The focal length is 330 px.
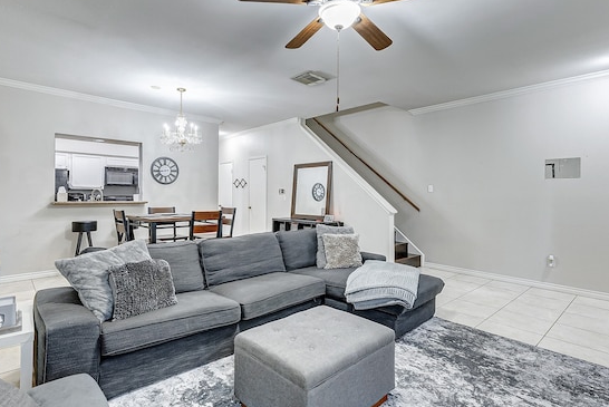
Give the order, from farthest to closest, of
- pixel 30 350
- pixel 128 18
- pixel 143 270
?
pixel 128 18 > pixel 143 270 > pixel 30 350

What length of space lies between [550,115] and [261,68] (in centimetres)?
372

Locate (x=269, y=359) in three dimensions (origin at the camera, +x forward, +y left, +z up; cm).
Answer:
(169, 18, -79)

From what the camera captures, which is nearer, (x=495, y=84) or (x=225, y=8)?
(x=225, y=8)

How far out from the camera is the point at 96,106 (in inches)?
201

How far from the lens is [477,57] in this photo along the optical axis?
11.4ft

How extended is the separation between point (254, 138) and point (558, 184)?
577 cm

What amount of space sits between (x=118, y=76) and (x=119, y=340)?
3467mm

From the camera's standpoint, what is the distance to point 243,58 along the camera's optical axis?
11.7 feet

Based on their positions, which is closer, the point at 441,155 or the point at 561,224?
the point at 561,224

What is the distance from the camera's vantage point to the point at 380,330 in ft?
6.50

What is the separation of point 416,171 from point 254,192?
373 centimetres

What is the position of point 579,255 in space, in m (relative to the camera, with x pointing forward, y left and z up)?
(4.10, -3.39, -0.64)

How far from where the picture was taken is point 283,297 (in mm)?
2716

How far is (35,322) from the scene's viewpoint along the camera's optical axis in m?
2.06

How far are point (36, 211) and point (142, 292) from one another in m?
3.65

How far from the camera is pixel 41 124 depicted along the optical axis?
183 inches

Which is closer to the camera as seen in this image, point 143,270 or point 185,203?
point 143,270

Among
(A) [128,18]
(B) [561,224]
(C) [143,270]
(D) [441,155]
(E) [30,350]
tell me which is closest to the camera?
(E) [30,350]

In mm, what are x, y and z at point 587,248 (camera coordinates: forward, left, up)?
(4047, -3439, -541)

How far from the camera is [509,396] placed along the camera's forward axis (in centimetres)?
204

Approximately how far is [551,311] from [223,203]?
738 centimetres

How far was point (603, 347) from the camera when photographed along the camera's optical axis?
2.74 metres
